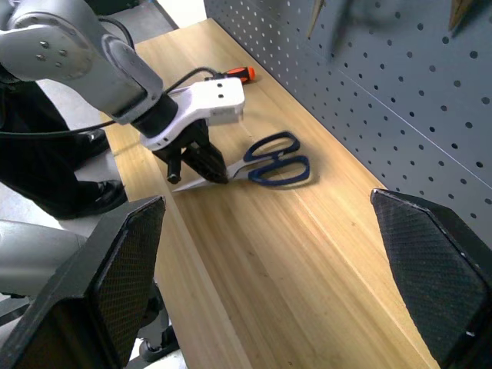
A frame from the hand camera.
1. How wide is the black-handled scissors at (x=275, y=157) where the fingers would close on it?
Roughly 8.8 centimeters.
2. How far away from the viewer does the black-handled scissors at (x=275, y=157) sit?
Somewhere near 41.1 centimeters.
